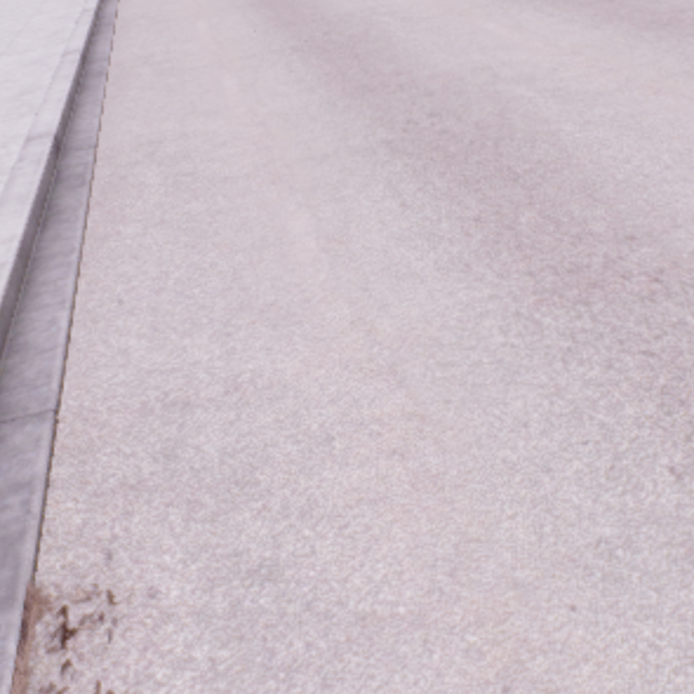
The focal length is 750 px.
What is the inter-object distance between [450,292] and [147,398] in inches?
77.0

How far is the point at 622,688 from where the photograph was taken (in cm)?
260

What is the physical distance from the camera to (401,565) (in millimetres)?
3099

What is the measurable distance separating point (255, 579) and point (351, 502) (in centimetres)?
55

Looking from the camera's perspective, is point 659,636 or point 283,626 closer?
point 659,636

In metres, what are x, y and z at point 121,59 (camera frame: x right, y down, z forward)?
(-3.90, -4.96, 12.41)

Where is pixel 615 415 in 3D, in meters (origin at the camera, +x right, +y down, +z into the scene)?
(1.25, 0.31, 3.65)

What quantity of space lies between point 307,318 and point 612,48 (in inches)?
240

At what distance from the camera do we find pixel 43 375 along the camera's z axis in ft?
14.7

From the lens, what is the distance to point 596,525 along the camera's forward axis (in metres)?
3.14

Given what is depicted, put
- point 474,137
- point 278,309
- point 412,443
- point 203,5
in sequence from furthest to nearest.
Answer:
point 203,5 → point 474,137 → point 278,309 → point 412,443

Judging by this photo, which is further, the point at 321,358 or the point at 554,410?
the point at 321,358

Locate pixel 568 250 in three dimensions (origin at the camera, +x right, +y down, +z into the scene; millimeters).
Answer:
(1429, -649, 4975)

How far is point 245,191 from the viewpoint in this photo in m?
6.63

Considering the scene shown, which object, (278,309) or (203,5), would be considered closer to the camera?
(278,309)

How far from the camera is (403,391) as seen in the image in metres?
4.00

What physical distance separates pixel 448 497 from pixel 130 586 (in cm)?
140

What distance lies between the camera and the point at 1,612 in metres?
3.06

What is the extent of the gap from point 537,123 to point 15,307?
15.9 ft

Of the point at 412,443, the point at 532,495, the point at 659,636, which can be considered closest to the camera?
the point at 659,636

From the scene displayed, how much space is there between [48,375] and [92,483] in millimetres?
1040

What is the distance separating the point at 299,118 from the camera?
8167 mm

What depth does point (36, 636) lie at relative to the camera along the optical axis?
303cm
